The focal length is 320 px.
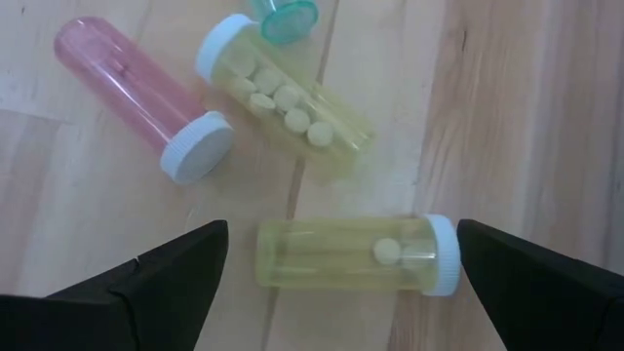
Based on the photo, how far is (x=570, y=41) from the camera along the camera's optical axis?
0.427ft

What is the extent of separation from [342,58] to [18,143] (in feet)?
0.43

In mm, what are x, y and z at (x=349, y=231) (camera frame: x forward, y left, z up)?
(120, -14, -21)

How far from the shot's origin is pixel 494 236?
8.9 cm

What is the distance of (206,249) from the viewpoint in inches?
3.50

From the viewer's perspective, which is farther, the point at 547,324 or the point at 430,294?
the point at 430,294

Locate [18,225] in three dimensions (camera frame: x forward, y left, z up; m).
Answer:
(0.118, 0.111, -0.018)

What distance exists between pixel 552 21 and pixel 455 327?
13.0cm

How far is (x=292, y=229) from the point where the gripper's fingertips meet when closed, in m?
0.02

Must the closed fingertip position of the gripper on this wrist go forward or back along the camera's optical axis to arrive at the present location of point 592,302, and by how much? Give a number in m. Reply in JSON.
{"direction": "back", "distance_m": 0.049}

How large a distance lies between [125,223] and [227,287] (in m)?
0.05

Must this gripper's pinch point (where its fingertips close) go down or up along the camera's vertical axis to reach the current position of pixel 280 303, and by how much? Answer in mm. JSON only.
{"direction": "down", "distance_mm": 28}

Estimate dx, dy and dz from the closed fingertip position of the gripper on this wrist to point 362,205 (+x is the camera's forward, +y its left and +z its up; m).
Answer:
(0.012, -0.008, 0.008)

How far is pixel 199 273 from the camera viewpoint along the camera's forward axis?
8.6 cm

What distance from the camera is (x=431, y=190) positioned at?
0.402 ft

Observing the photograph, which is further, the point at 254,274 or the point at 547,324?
the point at 254,274

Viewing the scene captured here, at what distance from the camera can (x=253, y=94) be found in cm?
11.7

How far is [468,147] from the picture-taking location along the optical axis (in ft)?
0.41

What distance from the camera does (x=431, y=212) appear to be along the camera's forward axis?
0.399 feet

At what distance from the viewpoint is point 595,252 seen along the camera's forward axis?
12.2 centimetres

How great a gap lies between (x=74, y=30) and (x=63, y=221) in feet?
0.23

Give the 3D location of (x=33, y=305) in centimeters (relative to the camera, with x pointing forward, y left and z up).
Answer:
(4.1, 3.7, -1.7)

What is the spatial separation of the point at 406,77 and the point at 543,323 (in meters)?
0.09

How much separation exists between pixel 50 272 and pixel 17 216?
0.081ft
